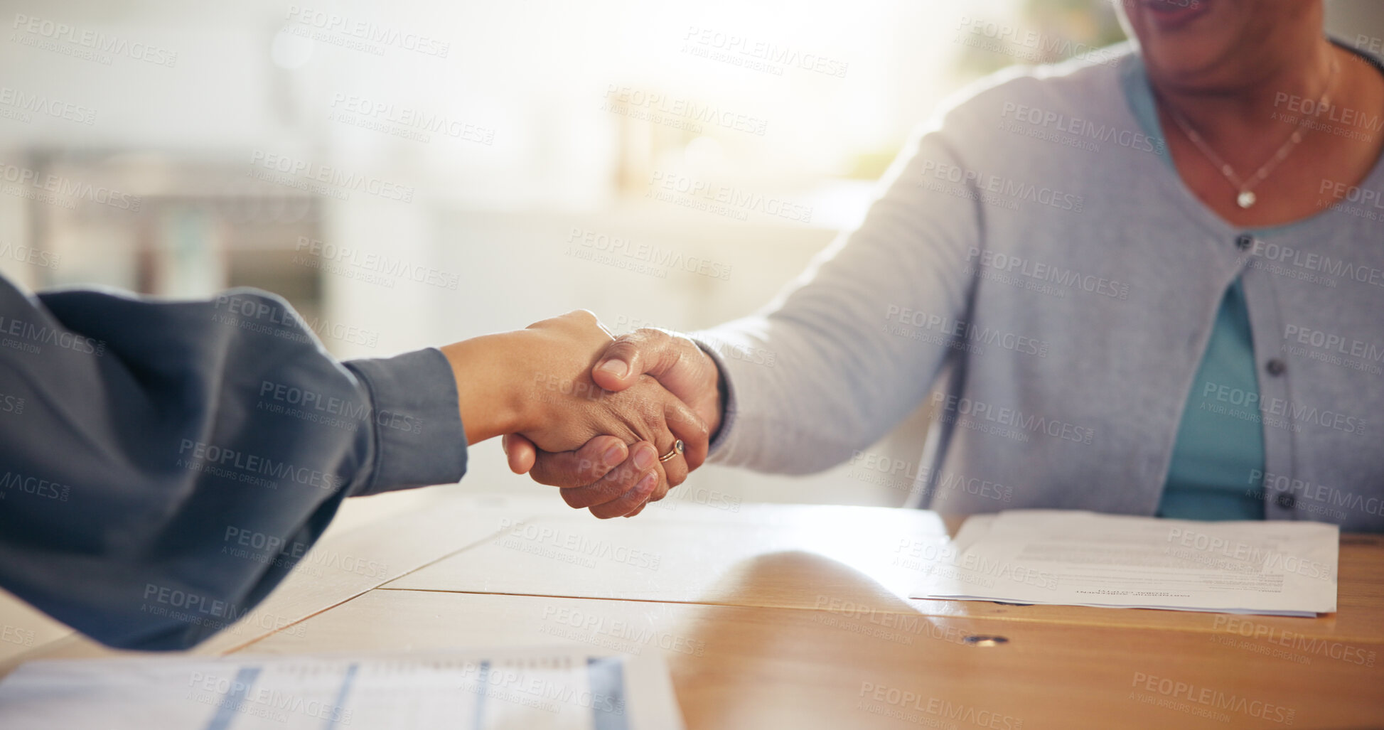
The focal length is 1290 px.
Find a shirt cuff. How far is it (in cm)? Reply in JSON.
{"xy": [413, 421], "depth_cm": 79.3}
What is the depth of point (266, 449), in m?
0.686
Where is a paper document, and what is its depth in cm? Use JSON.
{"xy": [1139, 564], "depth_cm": 81.4}
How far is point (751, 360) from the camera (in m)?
1.030
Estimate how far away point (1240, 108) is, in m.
1.134
